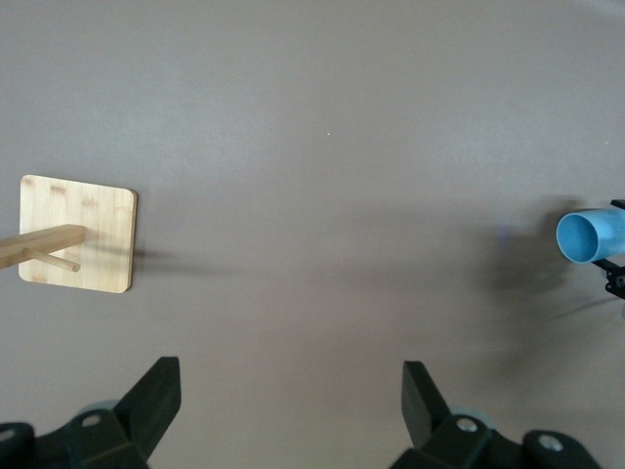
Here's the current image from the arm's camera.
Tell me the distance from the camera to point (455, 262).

The scene depth at point (455, 262) is 60 cm.

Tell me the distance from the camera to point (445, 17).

The scene depth at point (445, 17) is 54 cm.

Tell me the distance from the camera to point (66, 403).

The scene depth at point (66, 403) is 62 cm.

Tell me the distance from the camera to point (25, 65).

The scene depth at point (25, 65) is 53 cm.

